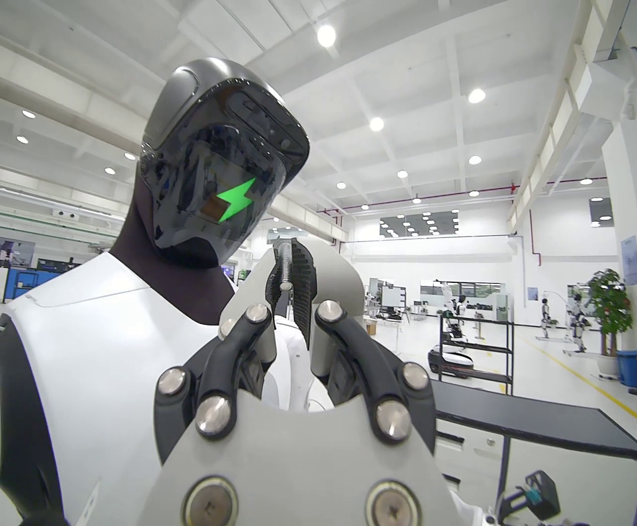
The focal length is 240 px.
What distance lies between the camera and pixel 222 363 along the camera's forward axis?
6.9 centimetres

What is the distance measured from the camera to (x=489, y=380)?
2210 mm

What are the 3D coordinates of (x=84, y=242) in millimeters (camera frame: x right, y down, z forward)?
(-4901, -245, 5108)

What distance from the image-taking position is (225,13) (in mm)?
2821

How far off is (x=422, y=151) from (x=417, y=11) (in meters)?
2.43

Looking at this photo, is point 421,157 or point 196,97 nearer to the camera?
point 196,97

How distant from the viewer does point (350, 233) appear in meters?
7.78

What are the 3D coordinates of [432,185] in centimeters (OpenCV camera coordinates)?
(318.5, -175.5, 597.3)

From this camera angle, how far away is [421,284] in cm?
614.4

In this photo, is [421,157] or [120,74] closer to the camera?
[120,74]

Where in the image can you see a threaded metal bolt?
[285,267]

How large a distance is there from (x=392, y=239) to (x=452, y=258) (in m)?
1.66

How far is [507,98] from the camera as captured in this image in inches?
136.55

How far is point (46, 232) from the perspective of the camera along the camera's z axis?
454.1 cm

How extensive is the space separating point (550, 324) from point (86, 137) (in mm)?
9146

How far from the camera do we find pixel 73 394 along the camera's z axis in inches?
6.16

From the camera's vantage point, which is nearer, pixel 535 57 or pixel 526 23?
pixel 526 23

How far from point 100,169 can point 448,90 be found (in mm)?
6861
